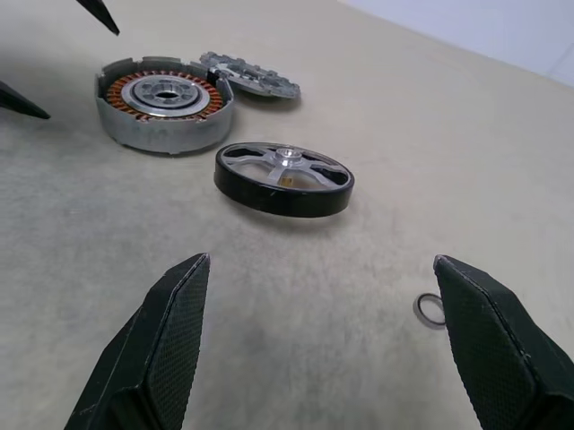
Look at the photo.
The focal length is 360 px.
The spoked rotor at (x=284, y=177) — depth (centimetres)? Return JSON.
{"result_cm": 18.8}
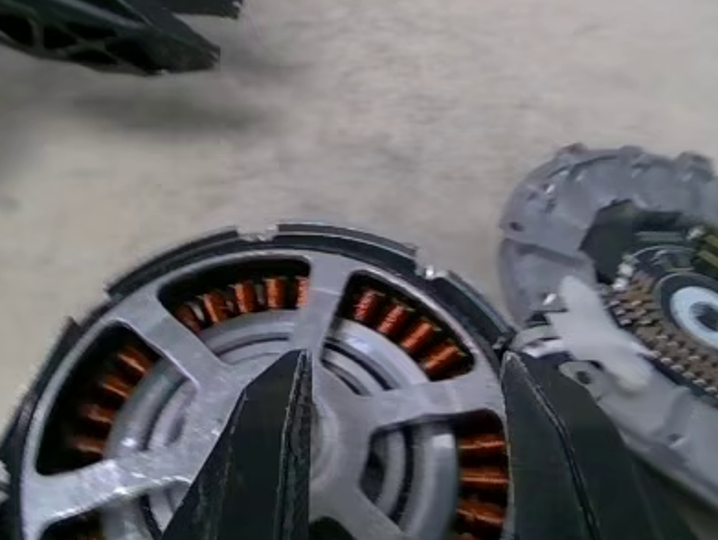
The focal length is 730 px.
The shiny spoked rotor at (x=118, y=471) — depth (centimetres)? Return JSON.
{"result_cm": 10.5}
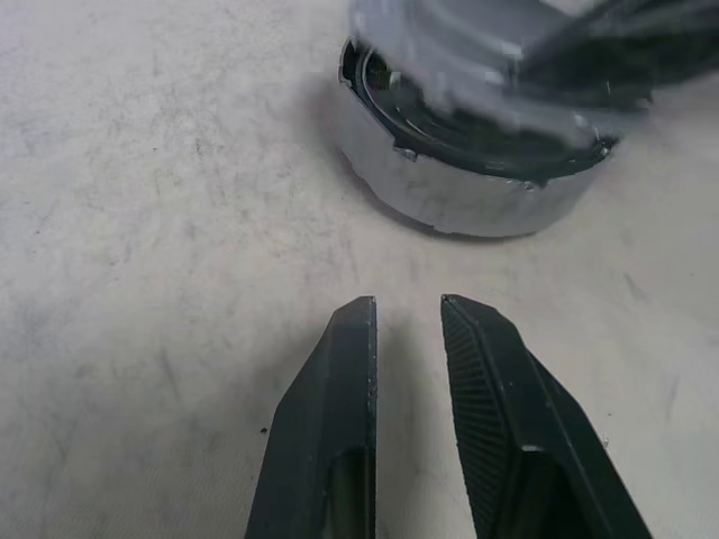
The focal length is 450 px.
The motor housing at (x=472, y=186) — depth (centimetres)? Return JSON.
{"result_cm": 11.3}
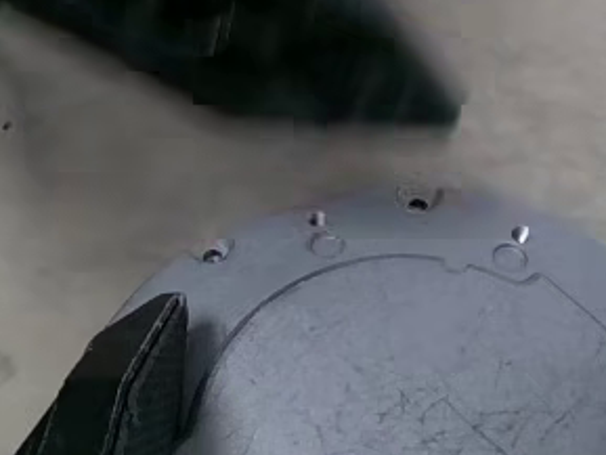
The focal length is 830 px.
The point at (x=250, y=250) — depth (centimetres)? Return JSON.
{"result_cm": 11.8}
